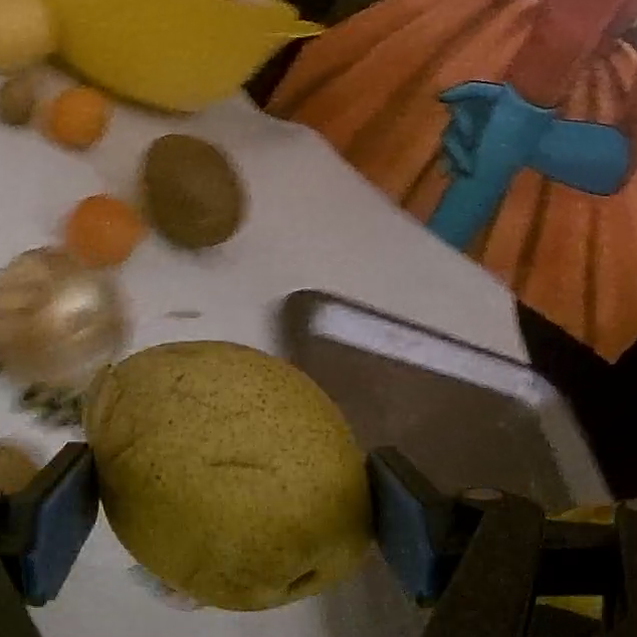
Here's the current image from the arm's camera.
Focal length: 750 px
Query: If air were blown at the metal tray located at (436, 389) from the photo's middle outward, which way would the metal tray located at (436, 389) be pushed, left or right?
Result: right
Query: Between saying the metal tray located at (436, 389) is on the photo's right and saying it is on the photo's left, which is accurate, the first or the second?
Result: the first
